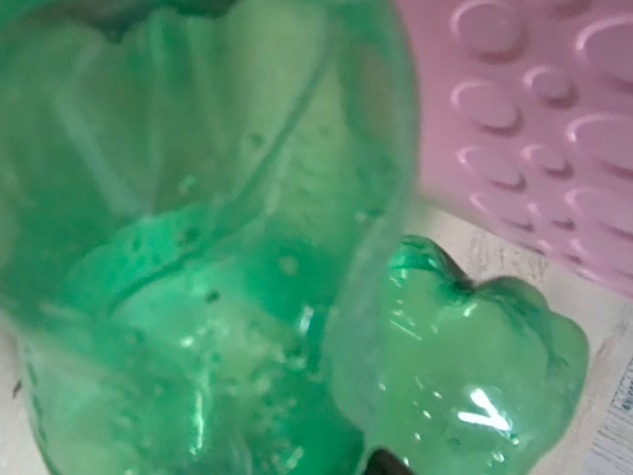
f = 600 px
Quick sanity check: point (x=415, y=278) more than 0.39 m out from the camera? Nope.
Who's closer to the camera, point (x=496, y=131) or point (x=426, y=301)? Point (x=496, y=131).
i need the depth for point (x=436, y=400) 0.188 m.
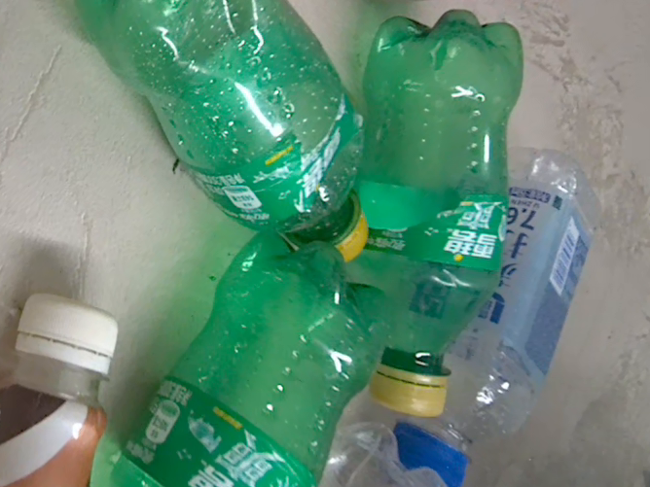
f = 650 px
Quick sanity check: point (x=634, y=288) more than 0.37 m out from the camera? Yep.
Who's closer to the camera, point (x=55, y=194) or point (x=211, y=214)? Point (x=55, y=194).
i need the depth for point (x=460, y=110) 0.303 m.
